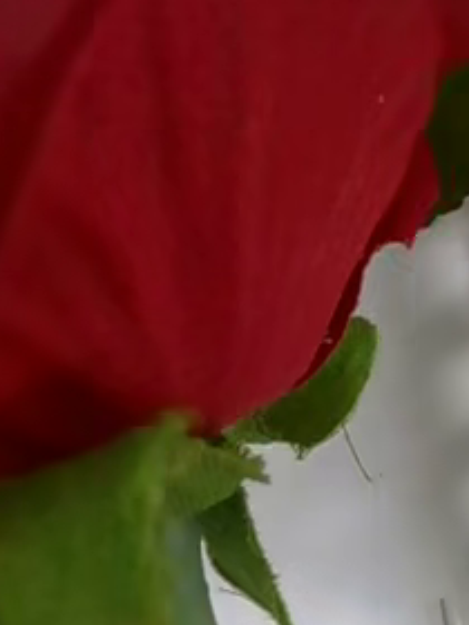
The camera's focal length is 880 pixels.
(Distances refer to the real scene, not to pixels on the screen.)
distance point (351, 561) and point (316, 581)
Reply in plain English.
0.3in
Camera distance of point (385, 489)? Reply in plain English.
About 7.0in.
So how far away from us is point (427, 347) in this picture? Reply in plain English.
7.1in or so.
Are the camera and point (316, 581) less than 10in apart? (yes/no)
yes
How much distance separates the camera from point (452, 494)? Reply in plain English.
About 7.1in from the camera.
